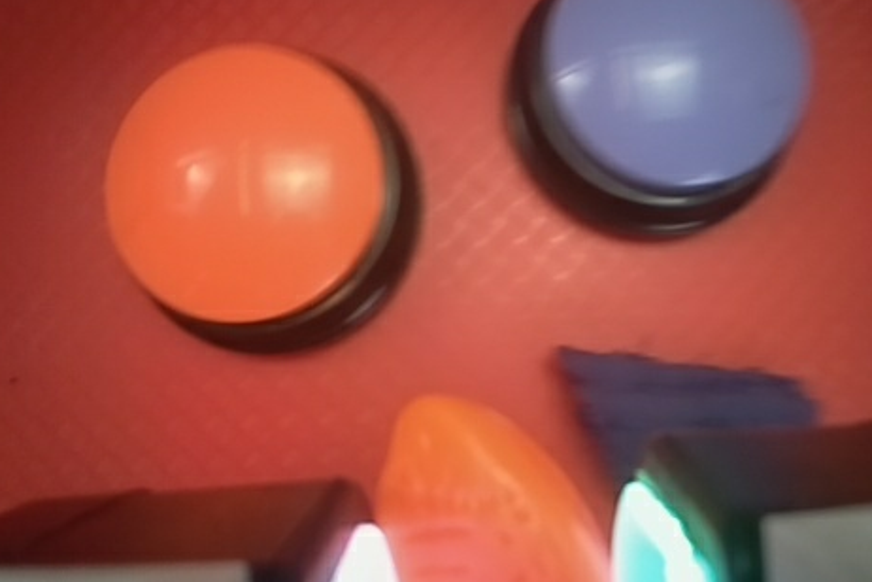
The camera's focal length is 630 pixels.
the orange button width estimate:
7.0 cm
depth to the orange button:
15.1 cm
